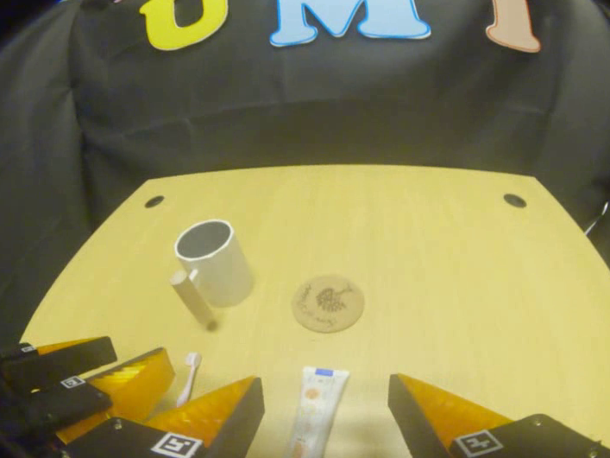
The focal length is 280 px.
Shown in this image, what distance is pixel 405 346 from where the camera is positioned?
0.277 m

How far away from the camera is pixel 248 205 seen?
587 mm

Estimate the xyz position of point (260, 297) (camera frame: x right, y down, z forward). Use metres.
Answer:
(-0.063, 0.106, 0.371)

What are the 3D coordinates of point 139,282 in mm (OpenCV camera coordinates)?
(-290, 95, 415)

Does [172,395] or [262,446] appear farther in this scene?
[172,395]

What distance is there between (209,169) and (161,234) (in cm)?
33.3

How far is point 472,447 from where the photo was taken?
5.0 cm

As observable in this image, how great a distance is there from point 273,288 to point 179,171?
636 mm

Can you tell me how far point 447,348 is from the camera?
0.859 ft

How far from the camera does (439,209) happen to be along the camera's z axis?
19.19 inches

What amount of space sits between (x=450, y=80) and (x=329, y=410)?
685mm

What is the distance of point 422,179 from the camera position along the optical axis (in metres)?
0.595

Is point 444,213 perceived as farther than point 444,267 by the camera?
Yes

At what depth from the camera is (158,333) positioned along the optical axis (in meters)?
0.327

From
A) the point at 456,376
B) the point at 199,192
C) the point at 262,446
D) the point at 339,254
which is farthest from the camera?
the point at 199,192

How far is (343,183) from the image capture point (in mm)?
614

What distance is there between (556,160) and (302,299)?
27.89 inches

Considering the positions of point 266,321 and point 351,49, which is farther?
point 351,49

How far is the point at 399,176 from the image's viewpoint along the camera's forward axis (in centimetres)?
61.4

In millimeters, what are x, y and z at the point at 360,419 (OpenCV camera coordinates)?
(51, 214, 213)

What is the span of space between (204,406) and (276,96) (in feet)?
2.257

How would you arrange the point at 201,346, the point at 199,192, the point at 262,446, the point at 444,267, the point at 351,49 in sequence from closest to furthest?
1. the point at 262,446
2. the point at 201,346
3. the point at 444,267
4. the point at 351,49
5. the point at 199,192

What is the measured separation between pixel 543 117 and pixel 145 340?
0.919m
